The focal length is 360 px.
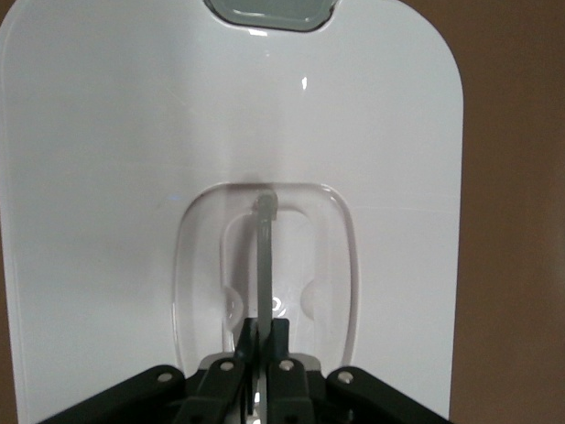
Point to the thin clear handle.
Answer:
[266,260]

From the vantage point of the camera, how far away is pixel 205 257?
215 mm

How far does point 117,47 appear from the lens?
0.194 m

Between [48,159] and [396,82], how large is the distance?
0.210m

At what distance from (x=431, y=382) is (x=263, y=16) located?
10.53 inches

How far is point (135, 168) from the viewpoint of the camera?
20.3 centimetres

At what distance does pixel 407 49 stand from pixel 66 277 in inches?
9.71

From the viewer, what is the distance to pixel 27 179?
0.190m

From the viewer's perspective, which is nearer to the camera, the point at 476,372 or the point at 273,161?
the point at 273,161

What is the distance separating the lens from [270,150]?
21.8 cm

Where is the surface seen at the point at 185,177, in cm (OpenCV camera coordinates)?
(-5.7, -2.0, 20.9)

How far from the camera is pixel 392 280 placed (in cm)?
24.0

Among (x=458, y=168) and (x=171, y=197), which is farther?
(x=458, y=168)

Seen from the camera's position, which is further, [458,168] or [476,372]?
[476,372]

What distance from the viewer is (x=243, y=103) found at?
212 millimetres

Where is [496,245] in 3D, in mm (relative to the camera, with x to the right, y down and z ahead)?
(272, 43, 443)

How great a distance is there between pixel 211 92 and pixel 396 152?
4.84 inches

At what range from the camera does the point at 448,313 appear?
0.251 meters
